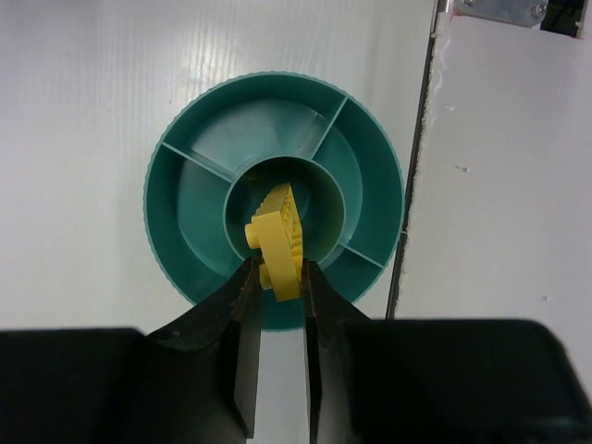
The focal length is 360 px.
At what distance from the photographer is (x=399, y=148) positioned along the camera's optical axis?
30.5 cm

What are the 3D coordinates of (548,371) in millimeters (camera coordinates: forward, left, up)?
(34, -23, -14)

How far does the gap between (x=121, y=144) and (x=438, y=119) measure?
0.255 meters

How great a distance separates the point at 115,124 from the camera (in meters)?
0.268

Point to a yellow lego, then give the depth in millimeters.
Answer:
[277, 243], 128 millimeters

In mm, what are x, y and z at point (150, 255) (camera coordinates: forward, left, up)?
(288, 119, -27)

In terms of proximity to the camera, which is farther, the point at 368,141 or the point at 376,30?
the point at 376,30

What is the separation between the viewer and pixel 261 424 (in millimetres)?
90

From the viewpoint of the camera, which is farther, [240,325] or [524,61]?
[524,61]

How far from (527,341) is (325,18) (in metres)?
0.296

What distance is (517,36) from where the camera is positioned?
0.301 metres

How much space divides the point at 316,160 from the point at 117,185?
154mm

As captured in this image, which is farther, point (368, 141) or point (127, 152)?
point (127, 152)

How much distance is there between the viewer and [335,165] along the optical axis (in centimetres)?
27.4

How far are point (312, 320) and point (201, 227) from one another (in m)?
0.199

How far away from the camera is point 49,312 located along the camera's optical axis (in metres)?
0.284

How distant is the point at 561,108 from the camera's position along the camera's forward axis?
0.318 meters

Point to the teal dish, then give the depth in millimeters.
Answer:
(162, 213), 221 millimeters

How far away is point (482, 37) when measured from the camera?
0.296 metres
